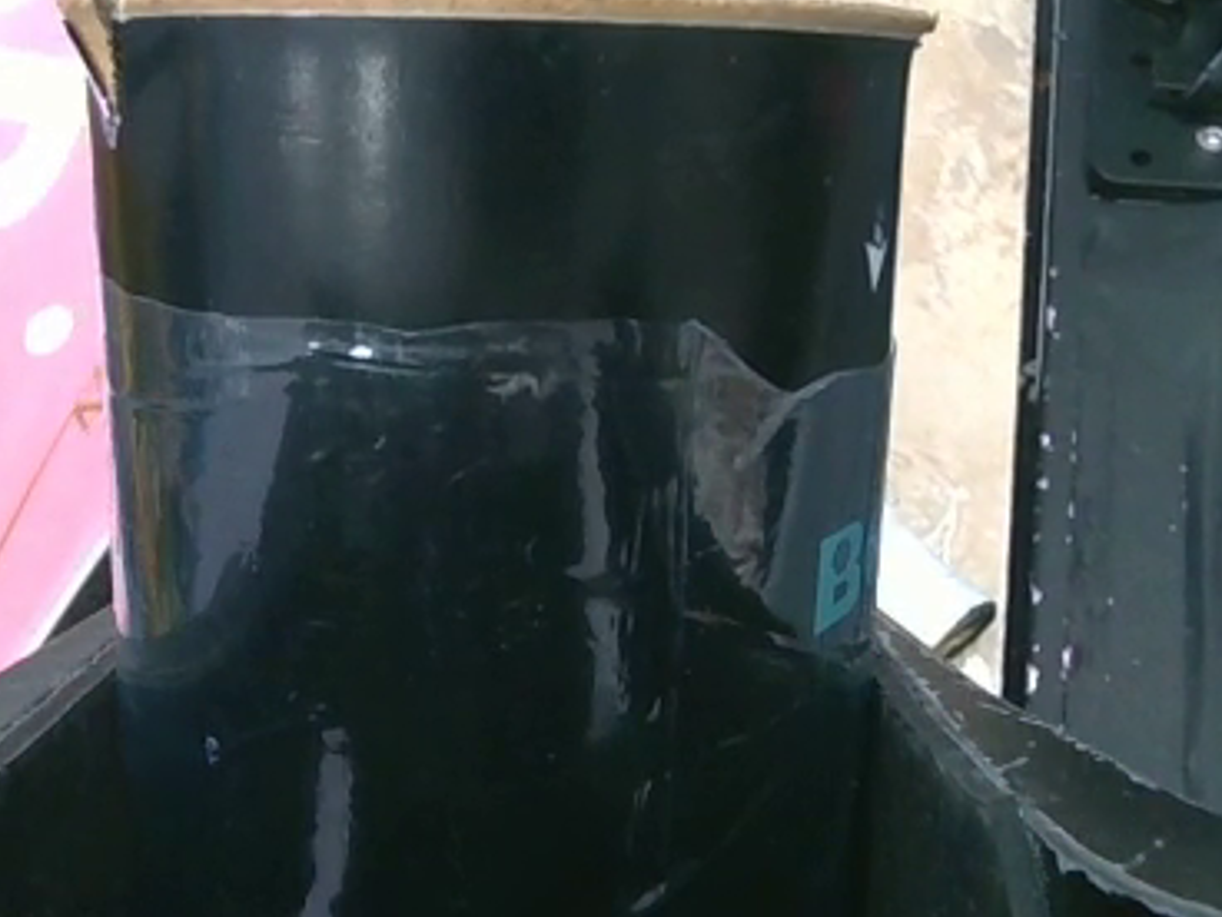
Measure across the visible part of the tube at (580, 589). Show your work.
Actual span ≈ 5.9 cm
Edge pixels: (121, 589), (871, 589)
Span in the image = 871 - 121 = 750 px
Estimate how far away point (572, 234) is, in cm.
8.0
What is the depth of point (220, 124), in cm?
8.1
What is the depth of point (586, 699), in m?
0.088
